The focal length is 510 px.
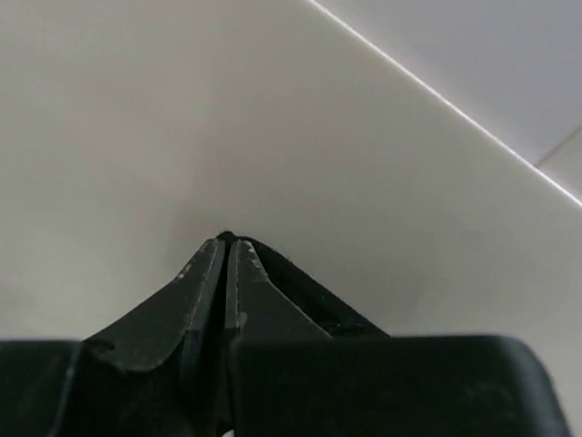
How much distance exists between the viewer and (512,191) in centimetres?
50.4

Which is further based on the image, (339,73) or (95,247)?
(95,247)

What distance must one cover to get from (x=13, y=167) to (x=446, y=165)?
403mm

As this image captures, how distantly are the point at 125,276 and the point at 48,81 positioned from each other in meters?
0.22

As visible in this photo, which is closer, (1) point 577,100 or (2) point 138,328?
(2) point 138,328

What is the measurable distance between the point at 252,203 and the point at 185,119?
4.16 inches

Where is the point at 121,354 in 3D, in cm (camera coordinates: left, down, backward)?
(2.4, 1.9, -7.0)

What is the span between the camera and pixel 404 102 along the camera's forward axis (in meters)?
0.45

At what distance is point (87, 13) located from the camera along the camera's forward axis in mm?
376

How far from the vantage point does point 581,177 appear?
1.686 feet

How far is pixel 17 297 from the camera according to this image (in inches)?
21.40

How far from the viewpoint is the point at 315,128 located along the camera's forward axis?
449 mm

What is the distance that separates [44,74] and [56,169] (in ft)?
0.30

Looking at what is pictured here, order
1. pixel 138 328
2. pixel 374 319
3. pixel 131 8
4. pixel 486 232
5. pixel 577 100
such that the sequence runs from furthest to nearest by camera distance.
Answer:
pixel 374 319 → pixel 486 232 → pixel 577 100 → pixel 131 8 → pixel 138 328

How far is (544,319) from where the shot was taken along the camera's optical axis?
60.5 cm

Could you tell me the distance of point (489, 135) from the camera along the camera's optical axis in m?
0.47

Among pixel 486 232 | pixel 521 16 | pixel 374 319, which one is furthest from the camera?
pixel 374 319

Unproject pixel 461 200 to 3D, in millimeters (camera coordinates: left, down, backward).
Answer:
(-164, -18, -505)

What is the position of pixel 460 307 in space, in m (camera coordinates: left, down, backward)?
(-0.186, 0.098, -0.585)

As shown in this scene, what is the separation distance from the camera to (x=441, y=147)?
471mm

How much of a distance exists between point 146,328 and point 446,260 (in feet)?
1.64

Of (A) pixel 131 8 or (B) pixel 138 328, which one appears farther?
(A) pixel 131 8

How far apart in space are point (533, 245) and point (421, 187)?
0.14m
